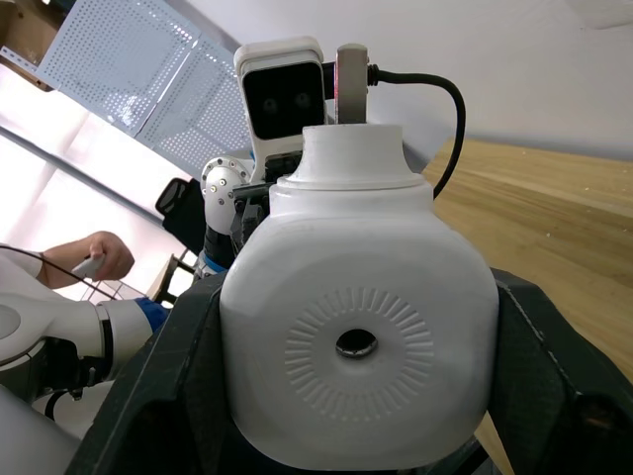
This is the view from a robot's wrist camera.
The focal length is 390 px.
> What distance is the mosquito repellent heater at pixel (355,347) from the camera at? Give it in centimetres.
8.1 centimeters
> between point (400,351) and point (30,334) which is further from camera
point (30,334)
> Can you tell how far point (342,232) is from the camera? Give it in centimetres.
7.5 centimeters
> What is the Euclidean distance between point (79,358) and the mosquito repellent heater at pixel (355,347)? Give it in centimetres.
32.0 centimeters
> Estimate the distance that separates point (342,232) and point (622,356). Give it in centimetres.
31.1 centimeters
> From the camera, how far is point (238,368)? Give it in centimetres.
7.9 centimeters
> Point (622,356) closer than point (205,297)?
no
